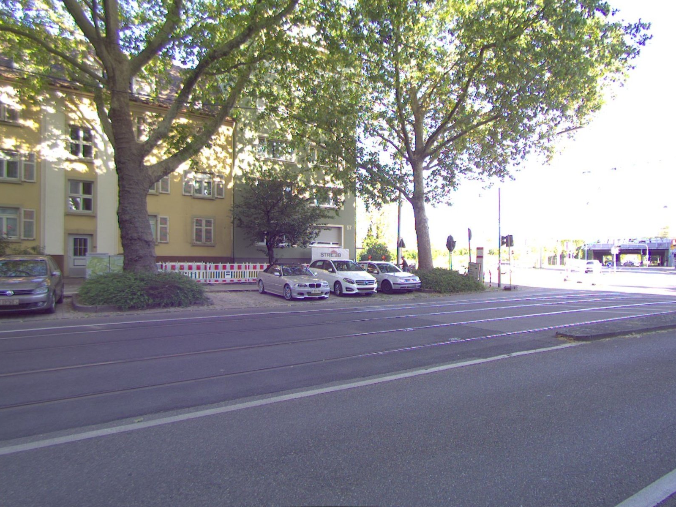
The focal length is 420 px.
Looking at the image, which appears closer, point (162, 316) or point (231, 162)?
point (162, 316)

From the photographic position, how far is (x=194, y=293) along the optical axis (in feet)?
45.1

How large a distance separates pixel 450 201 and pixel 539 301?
43.7ft

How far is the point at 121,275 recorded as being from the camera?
1332cm

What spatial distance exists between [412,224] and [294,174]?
36.2ft

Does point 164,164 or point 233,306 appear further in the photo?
point 164,164

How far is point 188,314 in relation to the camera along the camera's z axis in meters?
10.1

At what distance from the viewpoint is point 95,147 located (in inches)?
925

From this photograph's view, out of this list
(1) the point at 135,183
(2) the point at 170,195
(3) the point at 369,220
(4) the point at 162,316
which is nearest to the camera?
(4) the point at 162,316

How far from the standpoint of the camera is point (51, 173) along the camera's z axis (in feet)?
73.5

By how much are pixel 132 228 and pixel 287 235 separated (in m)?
12.9

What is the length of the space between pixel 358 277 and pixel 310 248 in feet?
41.0

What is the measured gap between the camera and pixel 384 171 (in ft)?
67.2

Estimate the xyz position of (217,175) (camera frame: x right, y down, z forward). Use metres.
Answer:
(-7.94, -4.93, 27.48)

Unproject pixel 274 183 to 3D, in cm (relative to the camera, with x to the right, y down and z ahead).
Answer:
(-400, -421, 2616)

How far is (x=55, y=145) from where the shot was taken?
22490mm

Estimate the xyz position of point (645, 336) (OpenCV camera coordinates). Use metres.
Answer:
(5.86, 1.51, 7.93)

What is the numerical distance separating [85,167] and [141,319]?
18.2 meters

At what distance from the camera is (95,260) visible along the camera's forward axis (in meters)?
15.6

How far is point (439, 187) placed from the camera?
2664cm

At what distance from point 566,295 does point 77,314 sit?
651 inches

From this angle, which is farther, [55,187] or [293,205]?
[293,205]

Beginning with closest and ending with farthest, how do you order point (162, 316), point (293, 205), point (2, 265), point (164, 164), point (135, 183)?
point (162, 316)
point (2, 265)
point (135, 183)
point (164, 164)
point (293, 205)
